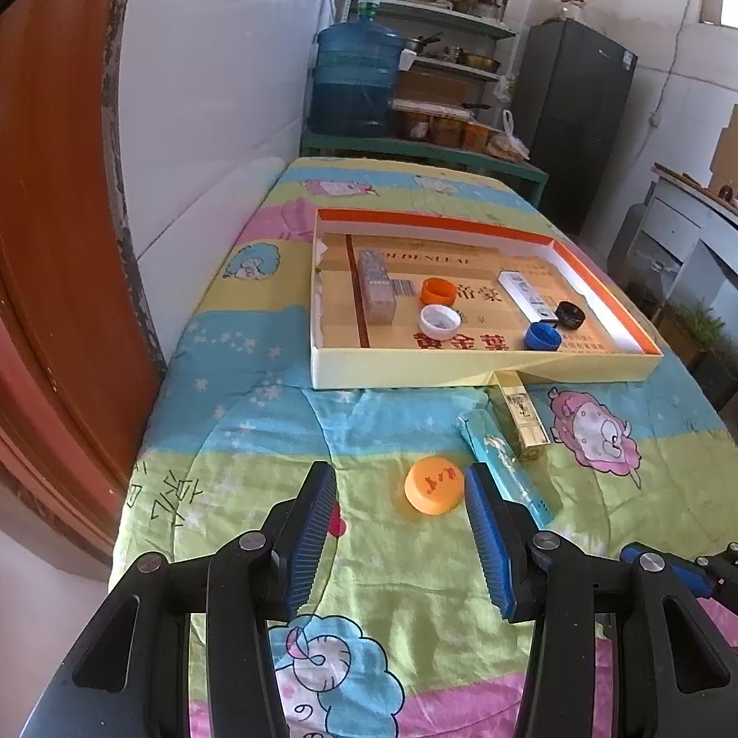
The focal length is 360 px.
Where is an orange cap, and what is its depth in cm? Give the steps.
Pixel: (433, 482)
Edge pixels: (434, 456), (434, 515)
Apparent size = 515 - 456 = 59 px
Real size ~ 3.1 cm
Distance = focal length * real size / apparent size = 360 * 3.1 / 59 = 18.9 cm
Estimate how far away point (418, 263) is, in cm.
35.3
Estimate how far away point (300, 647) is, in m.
0.116
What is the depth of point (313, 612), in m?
0.129
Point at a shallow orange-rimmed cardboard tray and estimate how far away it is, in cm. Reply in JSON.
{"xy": [489, 244], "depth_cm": 41.1}
